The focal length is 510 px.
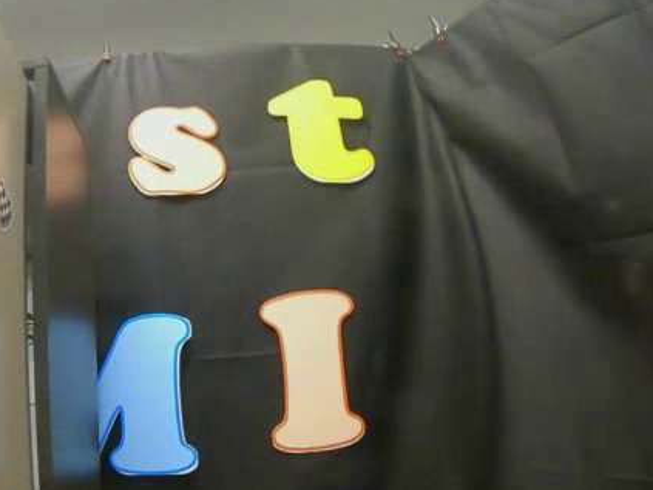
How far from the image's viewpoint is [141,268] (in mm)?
800

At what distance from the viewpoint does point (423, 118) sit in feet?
3.31

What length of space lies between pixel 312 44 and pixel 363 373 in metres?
0.77

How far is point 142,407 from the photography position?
0.71 metres

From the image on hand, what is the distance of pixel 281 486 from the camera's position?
73.1 centimetres

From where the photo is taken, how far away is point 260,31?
64.26 inches

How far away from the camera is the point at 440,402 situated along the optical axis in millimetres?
824

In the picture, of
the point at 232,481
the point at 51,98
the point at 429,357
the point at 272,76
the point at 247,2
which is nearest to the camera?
the point at 51,98

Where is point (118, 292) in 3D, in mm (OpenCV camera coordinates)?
(-339, 87, 774)

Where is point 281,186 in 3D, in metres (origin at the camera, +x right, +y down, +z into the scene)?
(-0.075, -0.119, 0.910)

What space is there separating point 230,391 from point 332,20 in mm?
1544

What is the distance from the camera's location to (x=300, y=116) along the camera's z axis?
0.97m

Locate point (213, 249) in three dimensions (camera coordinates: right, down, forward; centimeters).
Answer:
(-18.9, 0.9, 84.2)

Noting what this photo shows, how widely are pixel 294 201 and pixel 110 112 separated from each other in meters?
0.41

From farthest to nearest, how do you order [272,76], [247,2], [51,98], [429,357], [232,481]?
[247,2] > [272,76] > [429,357] > [232,481] > [51,98]

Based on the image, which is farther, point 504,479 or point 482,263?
point 482,263

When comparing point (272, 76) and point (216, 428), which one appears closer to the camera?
point (216, 428)

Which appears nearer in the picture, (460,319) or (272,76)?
(460,319)

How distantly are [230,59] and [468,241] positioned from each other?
614 millimetres

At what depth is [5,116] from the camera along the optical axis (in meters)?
0.38

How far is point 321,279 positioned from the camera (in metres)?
0.86

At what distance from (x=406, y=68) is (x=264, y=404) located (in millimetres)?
842

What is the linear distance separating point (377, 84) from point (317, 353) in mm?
640
